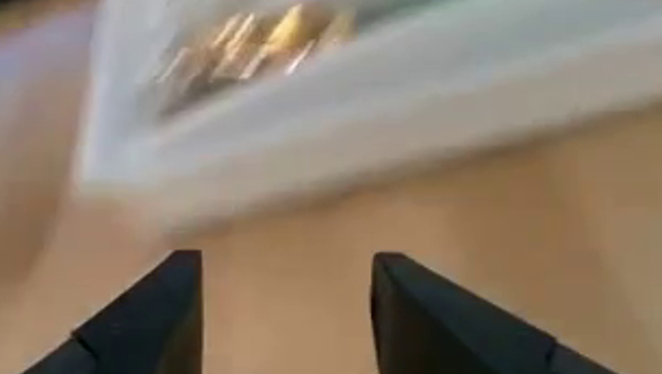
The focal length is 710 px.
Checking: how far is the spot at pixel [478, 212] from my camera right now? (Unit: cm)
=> ~29.4 cm
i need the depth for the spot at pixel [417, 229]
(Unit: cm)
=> ~29.5 cm
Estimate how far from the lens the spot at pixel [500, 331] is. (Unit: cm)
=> ~8.2 cm
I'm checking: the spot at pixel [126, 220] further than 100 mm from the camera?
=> yes
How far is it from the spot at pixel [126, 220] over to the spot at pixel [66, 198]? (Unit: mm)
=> ~47 mm
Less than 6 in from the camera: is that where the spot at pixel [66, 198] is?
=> no
